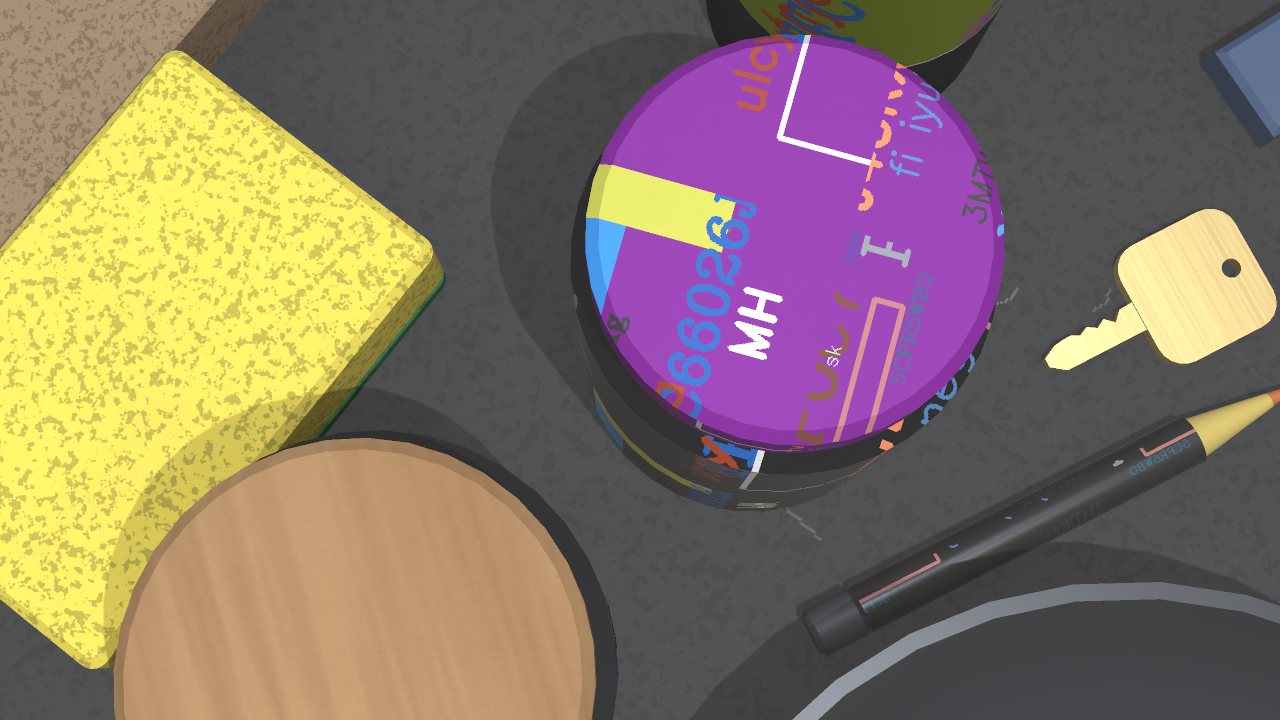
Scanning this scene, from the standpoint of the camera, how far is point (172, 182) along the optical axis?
1.202 ft

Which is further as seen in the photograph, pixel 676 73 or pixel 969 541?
pixel 969 541

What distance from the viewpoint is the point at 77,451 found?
0.359m

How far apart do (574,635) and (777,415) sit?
0.046 metres

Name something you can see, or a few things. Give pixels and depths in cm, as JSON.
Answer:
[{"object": "pen", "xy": [1025, 525], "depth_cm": 37.8}, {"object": "key", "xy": [1180, 295], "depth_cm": 39.2}]

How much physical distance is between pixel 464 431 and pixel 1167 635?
14.3cm

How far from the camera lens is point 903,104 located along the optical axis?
0.287 metres

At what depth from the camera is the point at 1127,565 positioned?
0.387 meters

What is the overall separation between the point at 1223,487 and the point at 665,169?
6.50 inches

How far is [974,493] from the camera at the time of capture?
1.278 feet

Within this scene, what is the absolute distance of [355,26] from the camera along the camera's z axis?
1.321 feet

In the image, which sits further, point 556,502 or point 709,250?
point 556,502

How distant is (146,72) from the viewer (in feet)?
1.235

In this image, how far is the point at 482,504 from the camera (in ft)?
0.961

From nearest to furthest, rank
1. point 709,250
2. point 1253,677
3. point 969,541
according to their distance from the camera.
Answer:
point 709,250, point 1253,677, point 969,541

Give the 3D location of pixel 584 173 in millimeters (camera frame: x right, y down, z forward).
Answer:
(-12, -39, 399)

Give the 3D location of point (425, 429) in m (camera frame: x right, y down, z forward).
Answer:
(-0.044, 0.014, 0.390)

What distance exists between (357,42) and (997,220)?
0.169 m
